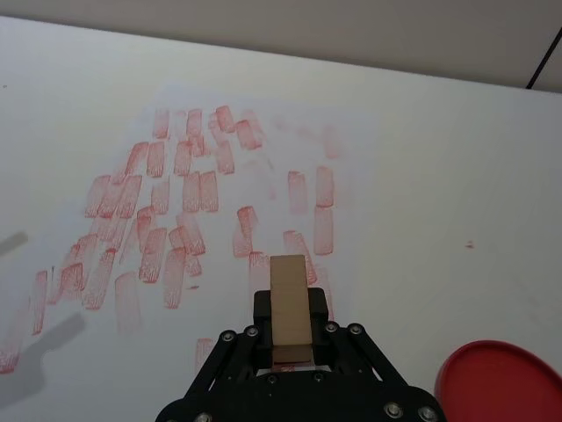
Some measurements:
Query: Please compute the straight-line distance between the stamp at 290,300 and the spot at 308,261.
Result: 6.7 centimeters
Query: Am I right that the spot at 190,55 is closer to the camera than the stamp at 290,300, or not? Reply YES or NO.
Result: NO
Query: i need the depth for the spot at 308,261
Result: 22.4 centimeters
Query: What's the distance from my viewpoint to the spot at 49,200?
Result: 25.9 centimeters
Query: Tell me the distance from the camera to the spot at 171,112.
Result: 32.0 centimeters
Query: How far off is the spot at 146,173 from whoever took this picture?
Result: 27.5 centimeters
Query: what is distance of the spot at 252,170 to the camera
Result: 27.5 centimeters
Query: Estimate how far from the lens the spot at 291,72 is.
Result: 35.5 centimeters
